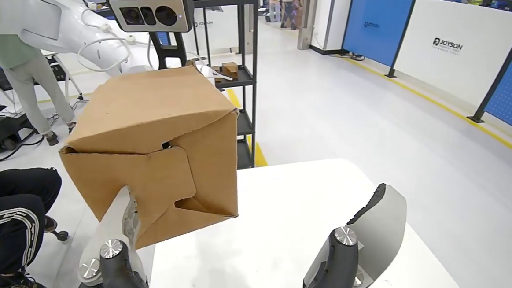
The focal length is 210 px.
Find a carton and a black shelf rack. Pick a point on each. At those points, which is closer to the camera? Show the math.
Carton: pixel (156, 133), depth ≈ 11.9 cm
Black shelf rack: pixel (245, 79), depth ≈ 115.8 cm
Depths: 11.9 < 115.8
Closer: carton
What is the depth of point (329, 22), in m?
3.520
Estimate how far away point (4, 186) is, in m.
0.849
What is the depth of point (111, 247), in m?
0.083
